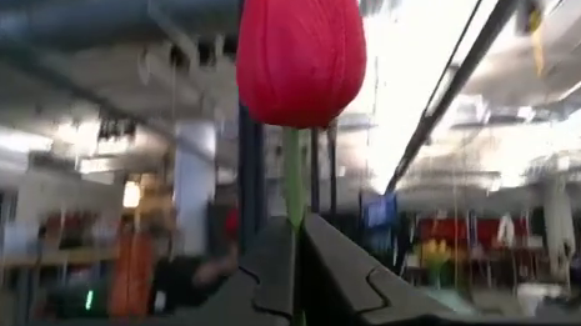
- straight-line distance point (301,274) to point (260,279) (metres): 0.02
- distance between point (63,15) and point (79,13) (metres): 0.11
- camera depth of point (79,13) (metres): 2.30
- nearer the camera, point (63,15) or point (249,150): point (249,150)
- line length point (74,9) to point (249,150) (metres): 2.31
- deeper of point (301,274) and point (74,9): point (74,9)
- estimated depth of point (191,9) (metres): 2.31
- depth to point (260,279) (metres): 0.07
